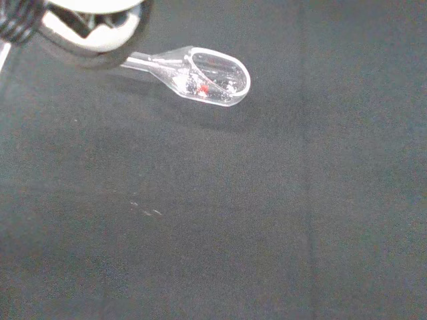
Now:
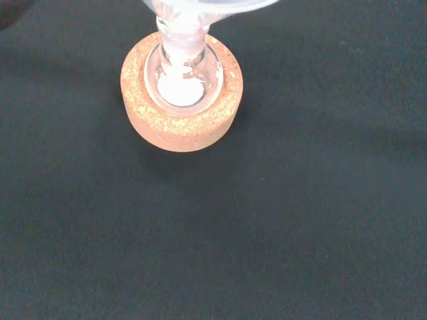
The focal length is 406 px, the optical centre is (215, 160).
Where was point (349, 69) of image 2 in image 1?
[142, 239]
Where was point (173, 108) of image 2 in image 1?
out of view
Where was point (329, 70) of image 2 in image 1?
[113, 246]
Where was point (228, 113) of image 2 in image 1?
out of view
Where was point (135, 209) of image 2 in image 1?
out of view
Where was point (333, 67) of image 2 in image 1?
[120, 241]
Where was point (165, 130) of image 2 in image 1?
out of view
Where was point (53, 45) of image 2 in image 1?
out of view
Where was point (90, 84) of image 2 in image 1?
out of view
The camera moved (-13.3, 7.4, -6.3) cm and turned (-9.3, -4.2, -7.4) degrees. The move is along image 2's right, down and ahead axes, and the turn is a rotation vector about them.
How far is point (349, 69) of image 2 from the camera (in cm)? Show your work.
Same point in image 1: (142, 239)
Lens distortion: small
With the camera's turn undone = (142, 239) rotated by (9.3, 4.2, 7.4) degrees = (168, 164)
Parallax in x = 168 - 349 = -181 px
Pixels from centre = 168 - 215 = -47 px
Depth = (focal length * move right - pixels from centre * move ahead) / parallax = (406 * (-13.3) - (-47) * (-6.3)) / (-181) = (-5399.8 - 296.1) / (-181) = -5695.9 / (-181) = 31.5 cm
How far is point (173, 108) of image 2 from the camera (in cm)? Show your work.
Same point in image 1: out of view, so can't triangulate
Depth: about 25.6 cm
